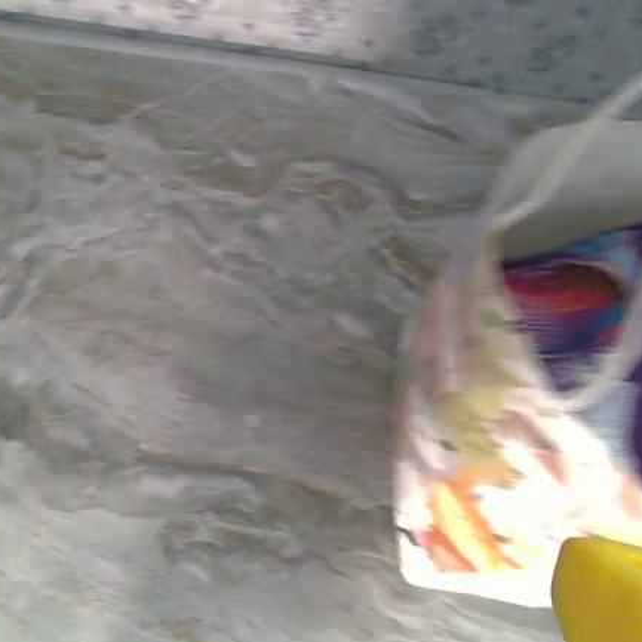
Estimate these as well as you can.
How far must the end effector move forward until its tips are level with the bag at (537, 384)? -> Roughly 11.8 centimetres.
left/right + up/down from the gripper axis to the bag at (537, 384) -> You'd move 10.2 centimetres right and 2.8 centimetres down.
